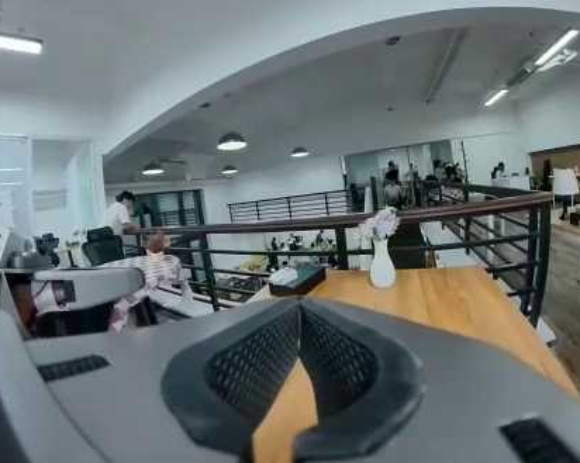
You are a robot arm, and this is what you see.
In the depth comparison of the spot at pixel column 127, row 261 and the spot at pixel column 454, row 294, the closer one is the spot at pixel column 454, row 294.
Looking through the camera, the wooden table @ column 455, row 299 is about 0.63 m away.
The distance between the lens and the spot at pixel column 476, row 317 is 0.51 m.
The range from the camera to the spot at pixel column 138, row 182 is 5.02 m.
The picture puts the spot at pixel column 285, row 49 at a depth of 1.11 m.
